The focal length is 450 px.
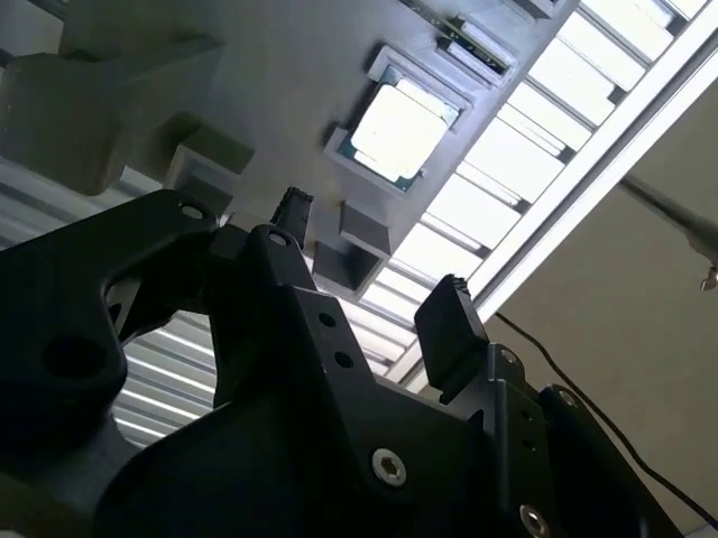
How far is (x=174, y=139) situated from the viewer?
10.04 inches

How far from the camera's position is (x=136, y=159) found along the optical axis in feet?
0.858

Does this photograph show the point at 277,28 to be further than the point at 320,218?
No

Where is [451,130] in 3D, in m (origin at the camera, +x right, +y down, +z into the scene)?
(0.052, -0.076, 0.246)

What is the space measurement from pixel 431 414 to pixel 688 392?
192.5 centimetres

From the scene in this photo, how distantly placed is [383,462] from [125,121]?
0.110 meters

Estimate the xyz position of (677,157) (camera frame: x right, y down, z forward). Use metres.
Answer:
(0.813, -0.283, 1.118)

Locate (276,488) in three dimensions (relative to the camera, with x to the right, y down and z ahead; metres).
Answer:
(-0.011, 0.031, 0.062)

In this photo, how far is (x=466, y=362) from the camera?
12.2 centimetres

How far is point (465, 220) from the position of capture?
11.46 inches

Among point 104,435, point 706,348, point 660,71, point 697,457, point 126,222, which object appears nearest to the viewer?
point 104,435

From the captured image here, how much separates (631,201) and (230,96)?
1226mm

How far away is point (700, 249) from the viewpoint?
1.411ft

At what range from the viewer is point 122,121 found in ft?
0.387

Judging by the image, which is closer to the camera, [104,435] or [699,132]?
[104,435]

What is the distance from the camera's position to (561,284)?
4.293ft

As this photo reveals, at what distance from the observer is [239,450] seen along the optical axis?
0.209ft

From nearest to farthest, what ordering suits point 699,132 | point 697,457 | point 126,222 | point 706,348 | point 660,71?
1. point 126,222
2. point 660,71
3. point 699,132
4. point 706,348
5. point 697,457

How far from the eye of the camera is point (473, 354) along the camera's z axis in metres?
0.121

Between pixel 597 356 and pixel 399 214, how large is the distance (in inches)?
57.03

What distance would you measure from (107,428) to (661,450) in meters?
2.214

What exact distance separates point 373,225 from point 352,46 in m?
0.100

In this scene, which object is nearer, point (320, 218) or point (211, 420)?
point (211, 420)
